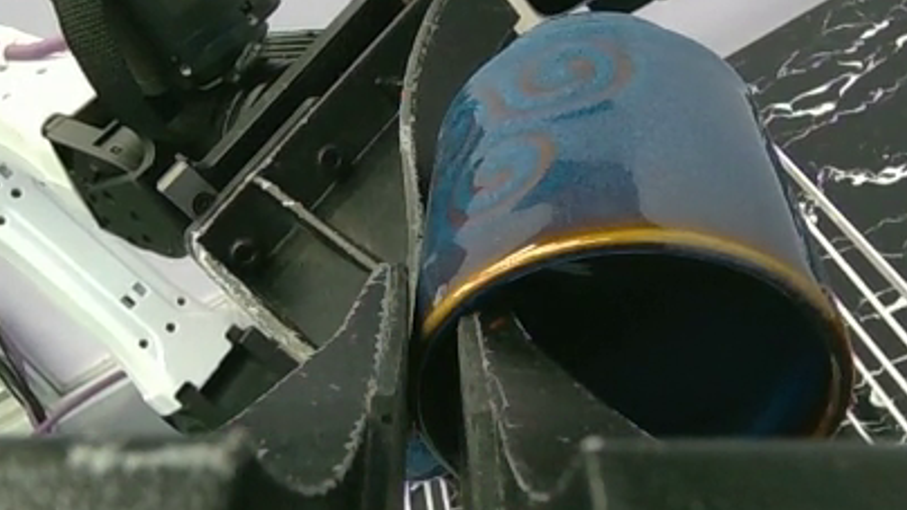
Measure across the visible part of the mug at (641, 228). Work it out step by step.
Real size ≈ 5.7 cm
Edges: (422, 244), (800, 217)
Size in pixels = √((800 − 422)² + (244 − 217)²) = 379 px
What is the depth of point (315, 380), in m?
0.095
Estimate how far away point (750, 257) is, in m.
0.113
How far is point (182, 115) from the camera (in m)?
0.302
